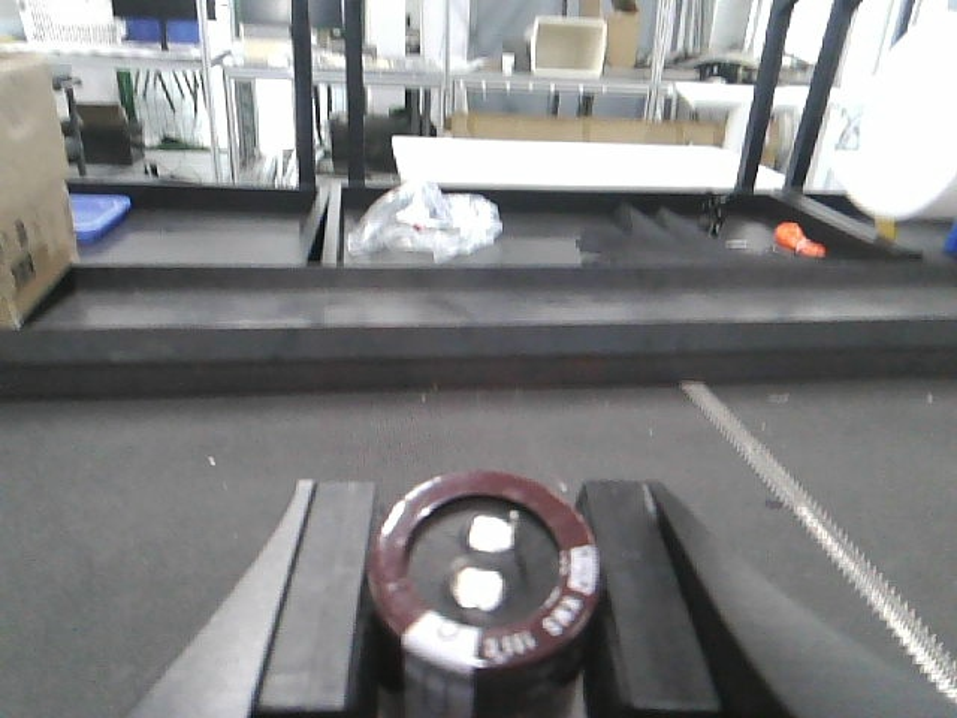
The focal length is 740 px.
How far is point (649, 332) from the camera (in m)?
0.81
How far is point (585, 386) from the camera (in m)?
0.82
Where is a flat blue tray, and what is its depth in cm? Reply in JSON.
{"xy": [94, 217], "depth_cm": 140.6}
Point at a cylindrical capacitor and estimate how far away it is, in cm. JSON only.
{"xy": [482, 575], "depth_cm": 9.6}
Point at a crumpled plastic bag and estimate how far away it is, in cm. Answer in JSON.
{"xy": [426, 223], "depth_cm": 143.7}
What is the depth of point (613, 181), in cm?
198.7
